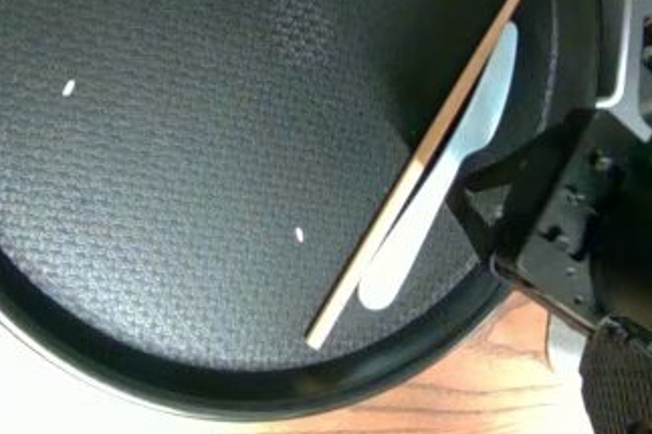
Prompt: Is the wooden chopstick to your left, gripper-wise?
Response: No

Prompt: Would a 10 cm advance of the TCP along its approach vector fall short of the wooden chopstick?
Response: Yes

